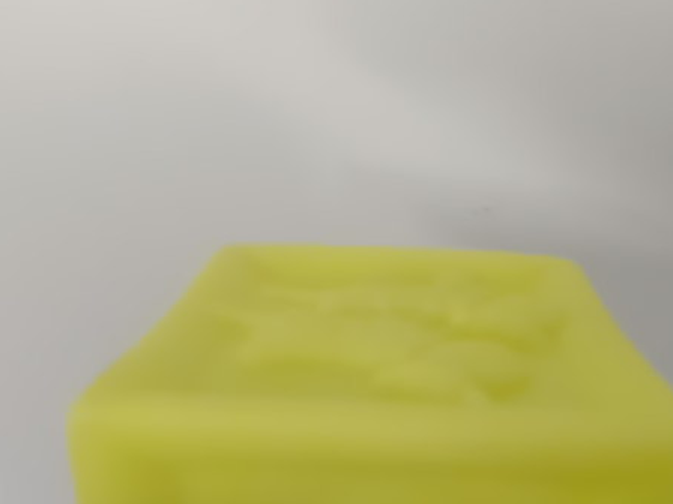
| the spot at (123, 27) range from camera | 17.6 cm. |
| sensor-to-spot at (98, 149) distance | 18.4 cm. |
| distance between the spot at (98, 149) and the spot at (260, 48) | 4.5 cm. |
